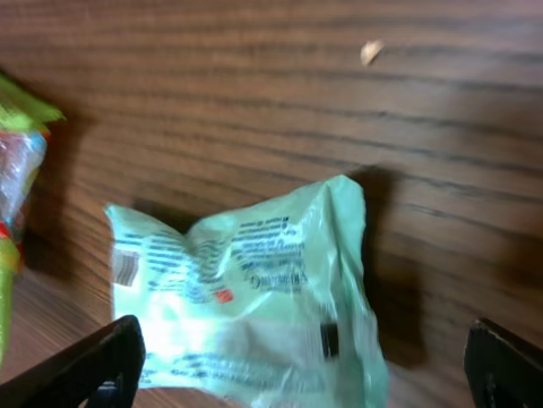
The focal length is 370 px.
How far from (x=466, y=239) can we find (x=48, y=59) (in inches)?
8.47

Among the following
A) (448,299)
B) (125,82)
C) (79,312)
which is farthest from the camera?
(79,312)

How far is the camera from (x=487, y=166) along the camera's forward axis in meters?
0.102

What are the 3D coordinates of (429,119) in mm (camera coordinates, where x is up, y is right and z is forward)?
(26, 48, 108)

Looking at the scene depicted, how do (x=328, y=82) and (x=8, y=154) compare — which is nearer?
(x=328, y=82)

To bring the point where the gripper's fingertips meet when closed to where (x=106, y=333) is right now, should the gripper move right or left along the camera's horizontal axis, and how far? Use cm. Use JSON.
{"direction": "left", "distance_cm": 4.4}

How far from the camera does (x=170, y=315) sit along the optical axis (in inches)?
5.30

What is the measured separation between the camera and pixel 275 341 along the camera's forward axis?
11.5 cm

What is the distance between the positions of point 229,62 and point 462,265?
11.0 centimetres

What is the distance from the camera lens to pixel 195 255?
137 millimetres

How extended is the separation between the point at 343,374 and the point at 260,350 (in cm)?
2.7

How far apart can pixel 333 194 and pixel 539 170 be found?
0.191ft

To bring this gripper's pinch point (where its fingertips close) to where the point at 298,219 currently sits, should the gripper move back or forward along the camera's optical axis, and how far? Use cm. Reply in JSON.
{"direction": "forward", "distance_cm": 1.9}

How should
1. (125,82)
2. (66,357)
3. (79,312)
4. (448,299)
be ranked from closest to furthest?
(66,357) < (448,299) < (125,82) < (79,312)

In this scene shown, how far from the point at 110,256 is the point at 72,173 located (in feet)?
0.159

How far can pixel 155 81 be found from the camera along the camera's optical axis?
0.535 feet

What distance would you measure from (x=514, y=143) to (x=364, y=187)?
0.150ft

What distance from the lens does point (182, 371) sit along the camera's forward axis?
133mm

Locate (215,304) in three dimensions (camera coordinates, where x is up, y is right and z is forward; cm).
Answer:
(-3.4, -1.8, 12.5)

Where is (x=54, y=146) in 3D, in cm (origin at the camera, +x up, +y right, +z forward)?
(3.1, -11.7, 20.8)

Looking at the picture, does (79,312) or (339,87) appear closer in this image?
(339,87)

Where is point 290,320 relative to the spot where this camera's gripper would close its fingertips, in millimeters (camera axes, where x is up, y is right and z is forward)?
(-1, -2, 18)

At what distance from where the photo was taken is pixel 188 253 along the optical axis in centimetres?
13.9

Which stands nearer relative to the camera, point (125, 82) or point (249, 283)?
point (249, 283)

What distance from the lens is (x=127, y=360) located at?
0.297ft

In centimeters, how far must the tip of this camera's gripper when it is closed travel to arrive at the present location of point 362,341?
2.7

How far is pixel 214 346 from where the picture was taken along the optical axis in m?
0.125
